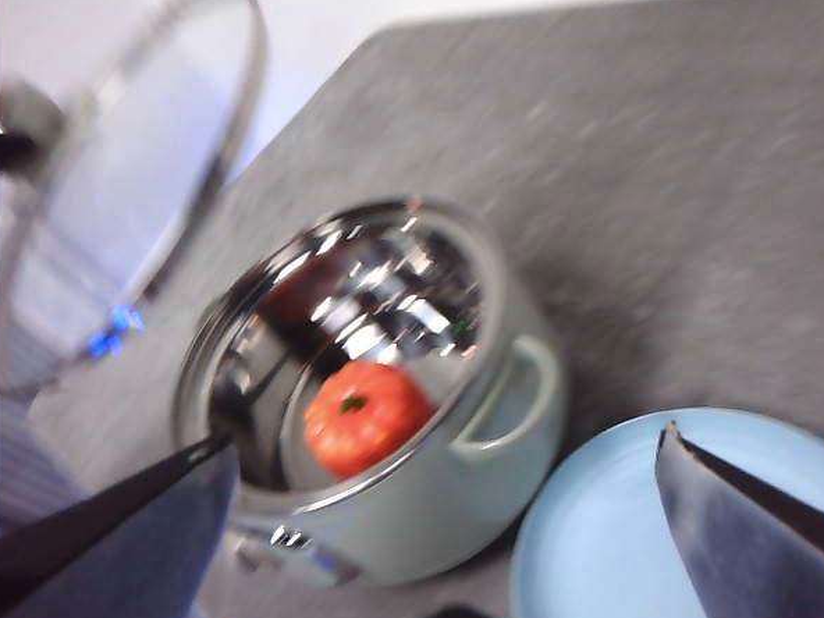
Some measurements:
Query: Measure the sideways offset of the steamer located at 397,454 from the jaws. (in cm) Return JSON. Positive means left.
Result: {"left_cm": 2.5}
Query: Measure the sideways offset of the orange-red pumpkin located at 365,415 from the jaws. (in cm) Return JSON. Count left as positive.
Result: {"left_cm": 5.0}
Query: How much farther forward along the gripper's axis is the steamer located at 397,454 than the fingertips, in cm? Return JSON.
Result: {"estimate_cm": 15.4}
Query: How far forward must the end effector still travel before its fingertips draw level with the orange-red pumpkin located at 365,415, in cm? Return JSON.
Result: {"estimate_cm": 22.2}
